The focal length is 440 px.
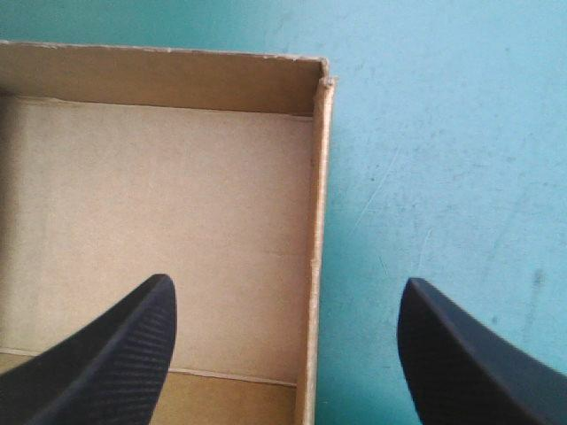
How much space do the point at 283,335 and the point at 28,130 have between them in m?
0.225

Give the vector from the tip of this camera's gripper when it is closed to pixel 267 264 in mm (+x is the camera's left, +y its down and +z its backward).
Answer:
(11, 16, -170)

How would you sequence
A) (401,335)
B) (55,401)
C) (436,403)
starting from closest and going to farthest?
(55,401) < (436,403) < (401,335)

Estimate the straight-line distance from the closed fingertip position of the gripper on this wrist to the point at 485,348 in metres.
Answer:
0.054

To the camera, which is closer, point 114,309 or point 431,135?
point 114,309

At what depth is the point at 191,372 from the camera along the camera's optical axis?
0.964 feet

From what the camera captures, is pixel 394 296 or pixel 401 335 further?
pixel 394 296

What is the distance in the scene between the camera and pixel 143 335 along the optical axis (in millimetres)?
97

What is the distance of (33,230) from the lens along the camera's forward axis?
12.03 inches

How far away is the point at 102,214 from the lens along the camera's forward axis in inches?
11.90

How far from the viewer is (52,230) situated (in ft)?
0.999

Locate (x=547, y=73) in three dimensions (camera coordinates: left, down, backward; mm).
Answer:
(-167, -75, -279)

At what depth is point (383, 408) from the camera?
28.4 centimetres

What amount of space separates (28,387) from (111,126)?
0.849 ft

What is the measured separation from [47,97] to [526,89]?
1.047 ft

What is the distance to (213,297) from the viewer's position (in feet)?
0.967

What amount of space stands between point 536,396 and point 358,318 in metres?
0.225

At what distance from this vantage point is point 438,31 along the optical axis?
28.5cm

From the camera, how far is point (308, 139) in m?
0.292

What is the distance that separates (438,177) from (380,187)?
0.037 metres

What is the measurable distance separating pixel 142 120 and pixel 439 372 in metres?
0.258

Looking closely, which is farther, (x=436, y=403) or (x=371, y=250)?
(x=371, y=250)

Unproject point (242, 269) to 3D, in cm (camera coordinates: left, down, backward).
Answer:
(2.7, 5.2, -29.4)

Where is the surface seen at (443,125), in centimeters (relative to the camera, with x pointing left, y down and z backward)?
(-10.4, -4.3, -28.4)

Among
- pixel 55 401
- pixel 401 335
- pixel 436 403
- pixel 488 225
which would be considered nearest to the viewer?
pixel 55 401

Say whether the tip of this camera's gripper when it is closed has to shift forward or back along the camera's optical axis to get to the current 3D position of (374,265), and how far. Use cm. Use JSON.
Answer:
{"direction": "forward", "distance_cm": 16.5}

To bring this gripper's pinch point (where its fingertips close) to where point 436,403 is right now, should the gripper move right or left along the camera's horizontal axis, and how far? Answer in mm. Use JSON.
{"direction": "right", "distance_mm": 32}
